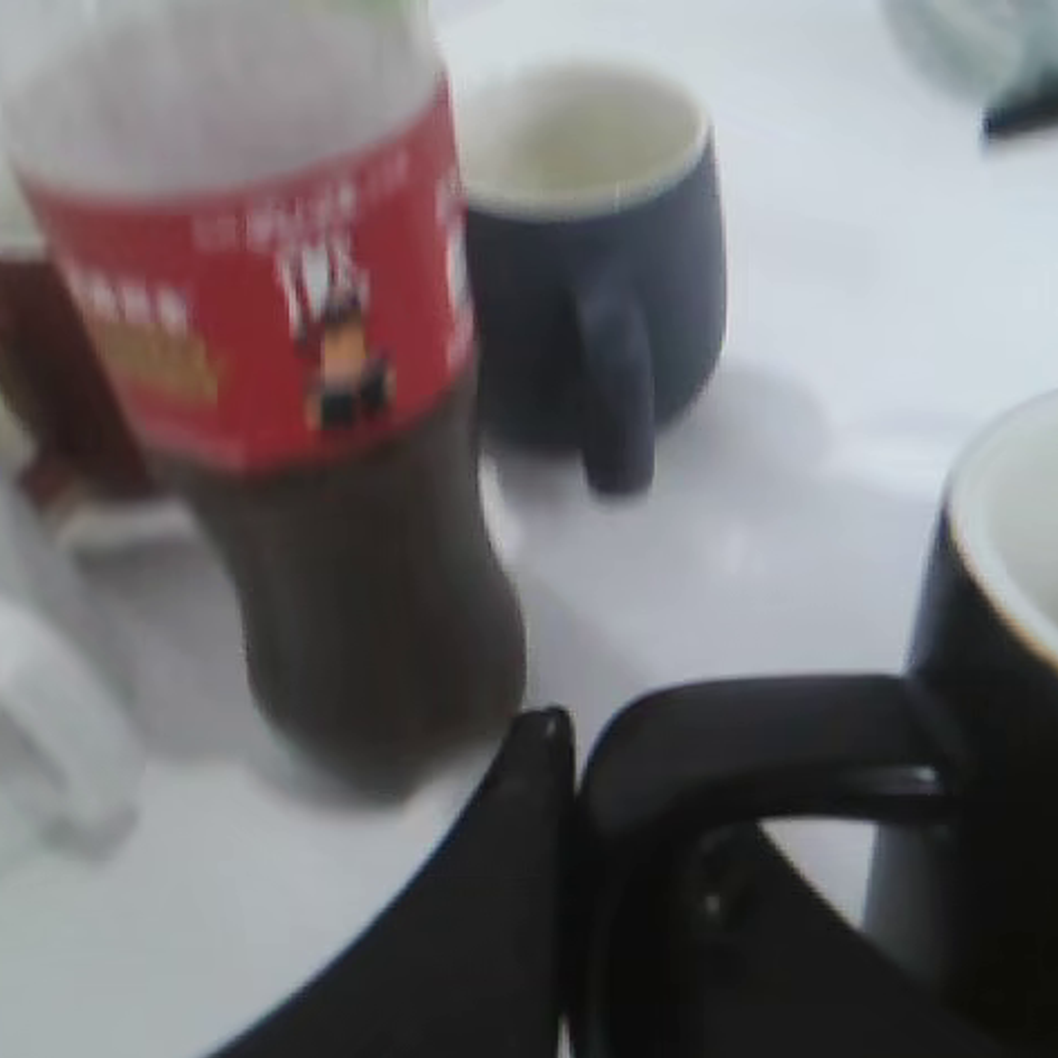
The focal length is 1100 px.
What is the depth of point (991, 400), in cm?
33.3
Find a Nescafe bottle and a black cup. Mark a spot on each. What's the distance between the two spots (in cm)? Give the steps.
Nescafe bottle: at (234, 166), depth ≈ 14.5 cm
Black cup: at (588, 158), depth ≈ 33.1 cm
Gap in the image plane ≈ 7.6 cm
Depth gap = 33.1 - 14.5 = 18.6 cm
Straight-line distance = sqrt(gap in the image plane^2 + depth gap^2) = sqrt(7.6^2 + 18.6^2) = 20.1 cm
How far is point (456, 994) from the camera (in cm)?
6.9
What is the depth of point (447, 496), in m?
0.198
